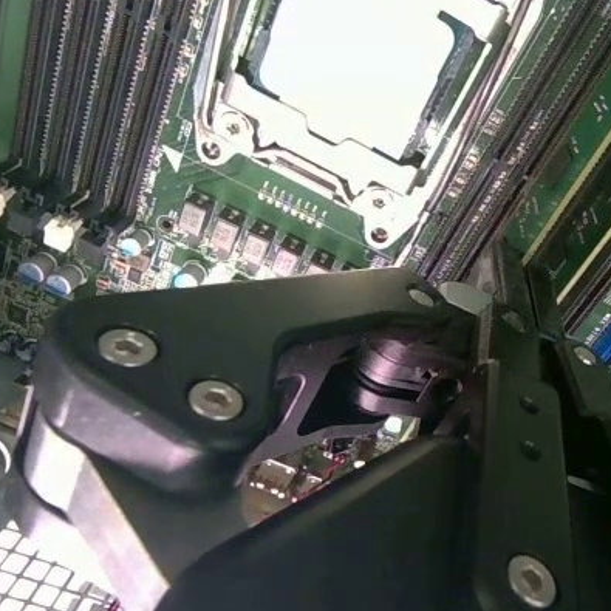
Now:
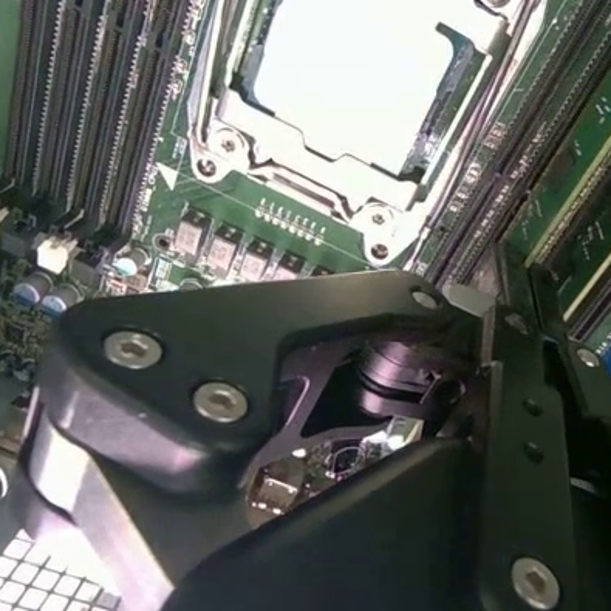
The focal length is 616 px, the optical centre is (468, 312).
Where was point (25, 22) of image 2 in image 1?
[36, 4]
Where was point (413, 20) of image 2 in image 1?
[416, 8]
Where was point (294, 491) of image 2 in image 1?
[292, 471]
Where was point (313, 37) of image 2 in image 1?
[318, 23]
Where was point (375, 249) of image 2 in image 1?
[374, 233]
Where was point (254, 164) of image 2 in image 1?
[258, 147]
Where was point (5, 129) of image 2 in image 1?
[14, 109]
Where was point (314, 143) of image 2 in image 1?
[318, 127]
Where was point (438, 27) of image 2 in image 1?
[440, 14]
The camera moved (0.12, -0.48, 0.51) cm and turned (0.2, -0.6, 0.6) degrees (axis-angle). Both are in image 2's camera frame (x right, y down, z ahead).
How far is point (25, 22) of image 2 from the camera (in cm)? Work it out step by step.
Match in image 1: (36, 4)
Lens distortion: too large to triangulate
Depth ≈ 15.8 cm
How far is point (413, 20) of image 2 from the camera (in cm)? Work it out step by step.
Match in image 1: (416, 8)
Lens distortion: small
Without the rotation = (416, 8) rotated by (-0.2, 0.6, -0.6) degrees = (419, 11)
Shift in y = 11 - 20 = -9 px, too small to triangulate
Depth ≈ 15.0 cm
